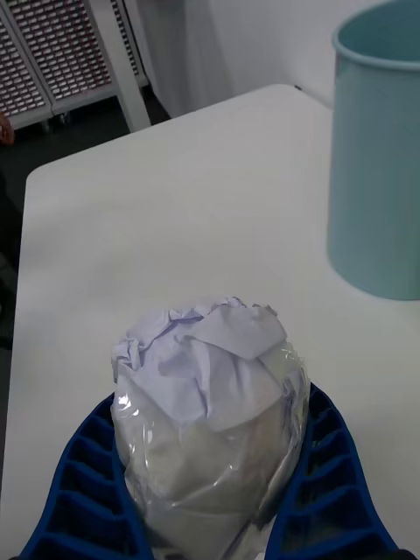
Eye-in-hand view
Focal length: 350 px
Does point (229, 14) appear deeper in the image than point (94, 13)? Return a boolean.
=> false
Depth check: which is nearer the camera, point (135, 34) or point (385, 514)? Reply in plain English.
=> Point (385, 514) is closer.
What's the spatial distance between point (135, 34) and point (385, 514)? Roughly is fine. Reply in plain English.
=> That's roughly 136 inches.
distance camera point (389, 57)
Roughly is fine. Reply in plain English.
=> Roughly 13 inches.
